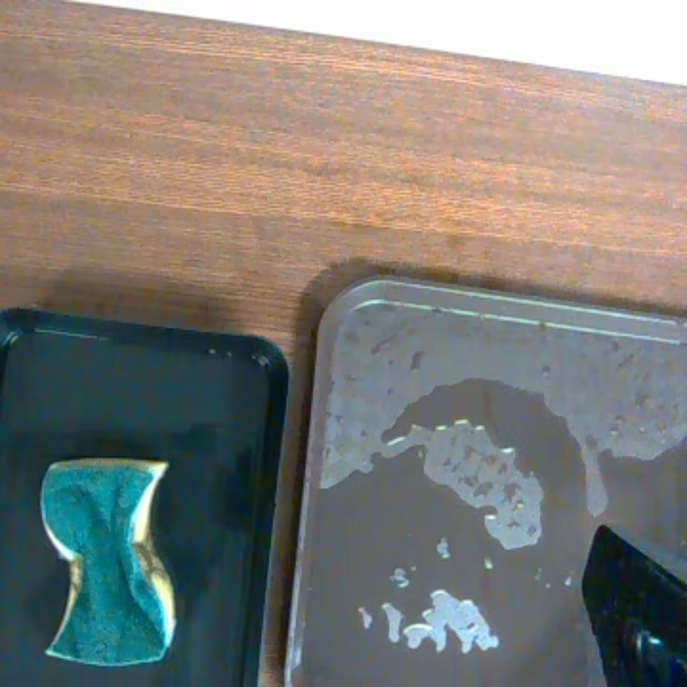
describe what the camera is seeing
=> A teal and cream sponge sits on a dark tray next to a larger greyish tray with wet patches, both on a wooden surface, with a black object poking in at the lower right.
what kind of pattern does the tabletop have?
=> It has a brown wood grain with fine streaks running along it.
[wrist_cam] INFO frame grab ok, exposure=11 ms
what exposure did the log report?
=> 11 ms
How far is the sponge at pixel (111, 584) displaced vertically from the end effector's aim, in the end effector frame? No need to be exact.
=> down 8 inches
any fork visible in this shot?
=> No, no fork
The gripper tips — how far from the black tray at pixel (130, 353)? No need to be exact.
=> 13 inches
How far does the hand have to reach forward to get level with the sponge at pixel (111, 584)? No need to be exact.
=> 7 inches
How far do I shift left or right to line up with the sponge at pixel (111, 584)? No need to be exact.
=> left 4 inches
